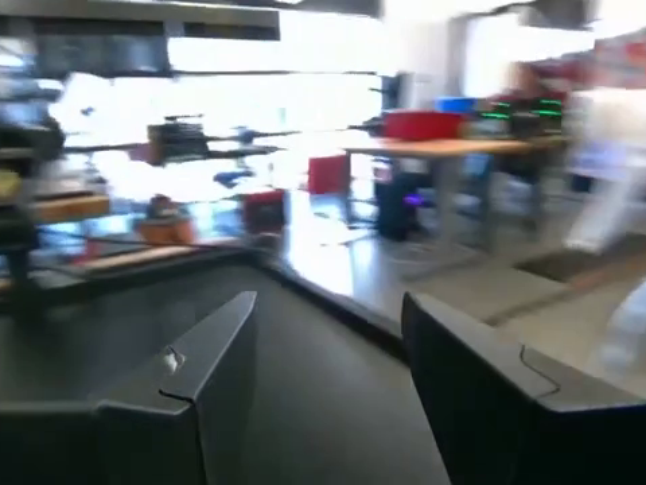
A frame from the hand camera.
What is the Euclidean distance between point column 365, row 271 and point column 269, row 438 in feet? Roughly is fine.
9 ft

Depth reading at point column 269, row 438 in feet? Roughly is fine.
1 ft

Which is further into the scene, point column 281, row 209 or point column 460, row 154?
point column 281, row 209

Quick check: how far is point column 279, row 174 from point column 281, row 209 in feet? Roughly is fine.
2 ft

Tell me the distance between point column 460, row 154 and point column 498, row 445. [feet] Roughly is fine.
9 ft

